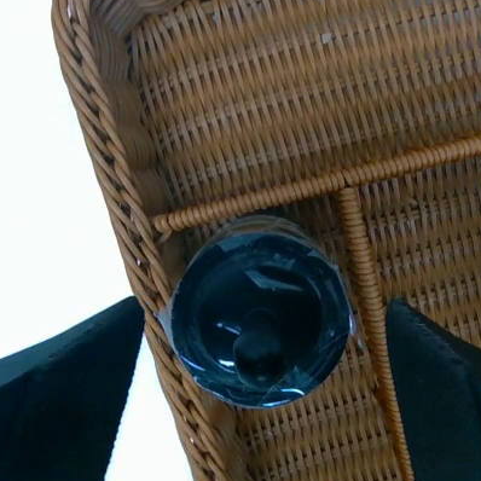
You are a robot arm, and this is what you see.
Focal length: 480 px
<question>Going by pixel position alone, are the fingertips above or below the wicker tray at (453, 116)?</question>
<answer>below</answer>
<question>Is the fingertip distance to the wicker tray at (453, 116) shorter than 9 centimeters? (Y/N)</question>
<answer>N</answer>
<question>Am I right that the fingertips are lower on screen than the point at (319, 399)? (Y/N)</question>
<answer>N</answer>
